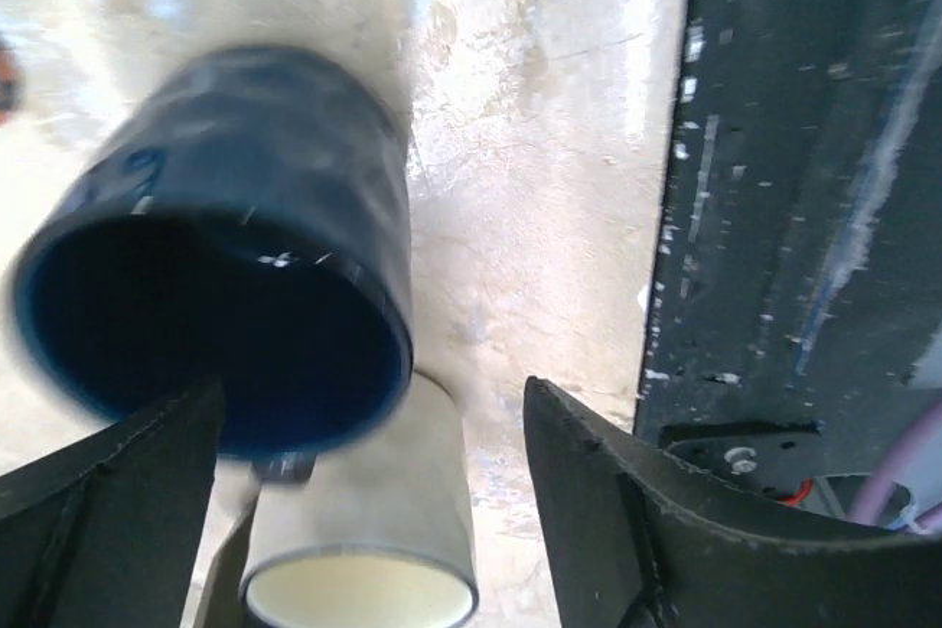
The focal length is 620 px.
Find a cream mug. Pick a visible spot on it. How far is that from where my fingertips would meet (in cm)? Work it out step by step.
Where the fingertips would meet: pixel (372, 389), depth ≈ 14.8 cm
Cream mug: pixel (362, 543), depth ≈ 20.1 cm
Ahead = object depth - fingertip depth = 20.1 - 14.8 = 5.3 cm
Right of the fingertips ≈ -0.6 cm
Down from the fingertips ≈ 5.9 cm
Straight-line distance = √(ahead² + right² + down²) = √(5.3² + (-0.6)² + 5.9²) = 8.0 cm
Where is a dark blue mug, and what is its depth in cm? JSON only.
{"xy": [234, 267], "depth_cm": 21.4}
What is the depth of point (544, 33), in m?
0.173
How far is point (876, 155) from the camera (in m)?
0.190
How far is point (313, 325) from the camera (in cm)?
19.3
